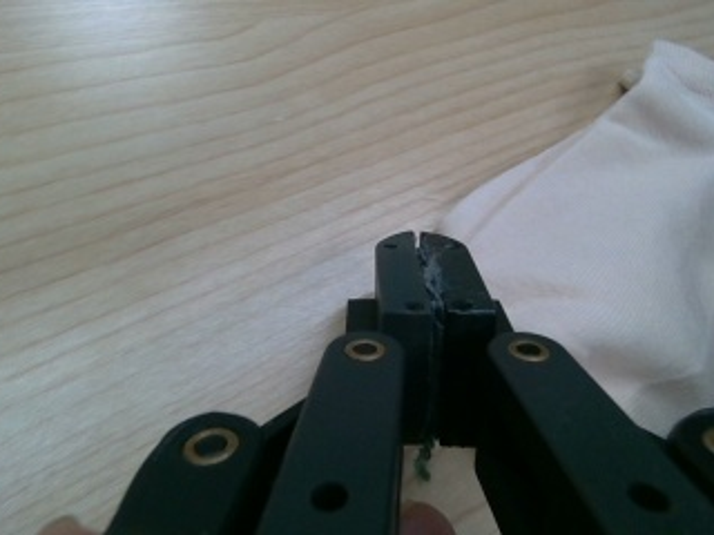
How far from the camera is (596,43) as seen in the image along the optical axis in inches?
7.63

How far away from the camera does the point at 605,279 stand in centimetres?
11.1

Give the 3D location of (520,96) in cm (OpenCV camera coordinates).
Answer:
(5.6, -5.8, 16.3)

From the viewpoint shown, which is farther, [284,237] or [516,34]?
[516,34]

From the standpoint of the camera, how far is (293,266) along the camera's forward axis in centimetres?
10.9

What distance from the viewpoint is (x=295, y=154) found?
12.4 centimetres

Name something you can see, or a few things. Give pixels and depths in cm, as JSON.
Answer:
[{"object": "white sock", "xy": [666, 244], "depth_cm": 12.6}]

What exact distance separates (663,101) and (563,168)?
0.057 metres

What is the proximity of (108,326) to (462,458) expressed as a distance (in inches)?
2.90

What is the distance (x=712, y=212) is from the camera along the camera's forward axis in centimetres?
14.7

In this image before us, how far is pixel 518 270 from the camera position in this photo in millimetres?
110

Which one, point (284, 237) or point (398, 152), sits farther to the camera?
point (398, 152)

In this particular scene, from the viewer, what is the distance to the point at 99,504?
0.080 metres

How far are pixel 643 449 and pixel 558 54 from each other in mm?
171

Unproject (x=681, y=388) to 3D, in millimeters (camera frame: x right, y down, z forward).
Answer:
(72, 27, 105)

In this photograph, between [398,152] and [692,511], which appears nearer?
[692,511]

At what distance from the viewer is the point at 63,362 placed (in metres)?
0.088

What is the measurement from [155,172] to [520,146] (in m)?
0.106
